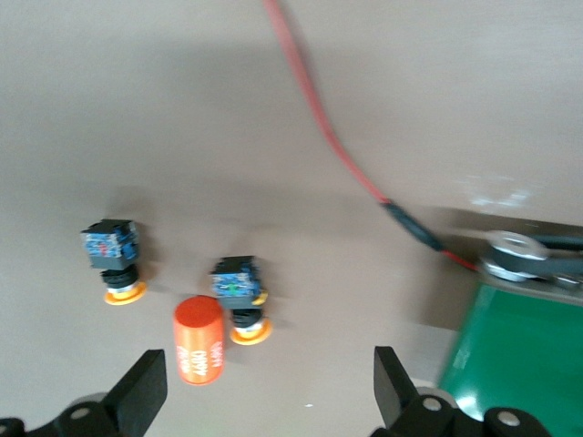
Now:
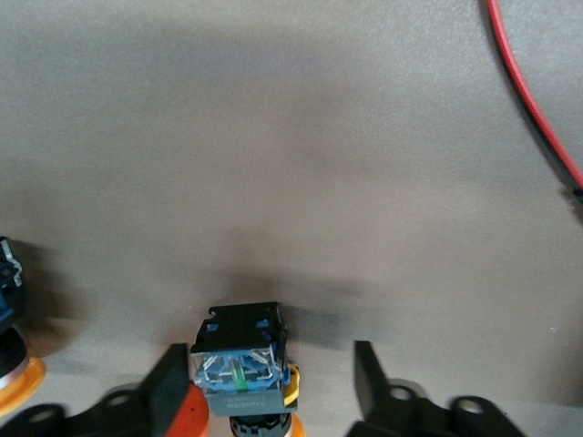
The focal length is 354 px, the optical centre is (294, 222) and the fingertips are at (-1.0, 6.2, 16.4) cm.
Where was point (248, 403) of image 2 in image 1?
[236, 302]
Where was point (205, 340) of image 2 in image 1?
[217, 270]
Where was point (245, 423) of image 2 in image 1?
[236, 314]
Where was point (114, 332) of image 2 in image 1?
[179, 270]
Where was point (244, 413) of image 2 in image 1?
[235, 307]
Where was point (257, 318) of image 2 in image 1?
[242, 261]
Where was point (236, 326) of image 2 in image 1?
[232, 265]
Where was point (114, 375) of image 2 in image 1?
[178, 293]
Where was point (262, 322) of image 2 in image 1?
[244, 263]
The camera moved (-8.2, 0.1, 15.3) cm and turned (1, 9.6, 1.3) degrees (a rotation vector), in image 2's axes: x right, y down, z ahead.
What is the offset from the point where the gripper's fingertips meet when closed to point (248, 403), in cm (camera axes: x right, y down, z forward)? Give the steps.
In image 1: (236, 302)
Lens distortion: small
Corrected for the turn = (236, 302) rotated by (-1, -9.6, -1.3) degrees = (174, 314)
Shift in y = 314 - 403 = -89 px
Pixels from centre = 314 - 222 = 92 px
Depth = (focal length × move down - pixels from centre × move ahead) / shift = (354 × 0.1 - 92 × 15.3) / (-89) = (35.4 - 1407.6) / (-89) = -1372.2 / (-89) = 15.4 cm
Right of the camera = (x - centre x) × depth / focal length = (248 - 294) × 15.4 / 354 = -2.0 cm
Down from the camera = (y - centre y) × depth / focal length = (403 - 222) × 15.4 / 354 = 7.9 cm
Offset = (right, down, depth) - fingertips = (-2.0, 7.9, 15.4) - (-1.0, 6.2, 16.4) = (-1.0, 1.7, -1.0) cm
Between the fingers? maybe
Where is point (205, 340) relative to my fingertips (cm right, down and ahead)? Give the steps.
In image 1: (217, 270)
Lens distortion: small
Corrected for the turn = (217, 270) rotated by (-1, -9.6, -1.3) degrees = (153, 282)
Shift in y = 282 - 340 = -58 px
Pixels from centre = 282 - 222 = 60 px
Depth = (focal length × move down - pixels from centre × move ahead) / shift = (354 × 0.1 - 60 × 15.3) / (-58) = (35.4 - 918) / (-58) = -882.6 / (-58) = 15.2 cm
Right of the camera = (x - centre x) × depth / focal length = (205 - 294) × 15.2 / 354 = -3.8 cm
Down from the camera = (y - centre y) × depth / focal length = (340 - 222) × 15.2 / 354 = 5.1 cm
Offset = (right, down, depth) - fingertips = (-3.8, 5.1, 15.2) - (-1.0, 6.2, 16.4) = (-2.8, -1.1, -1.2) cm
Between the fingers? maybe
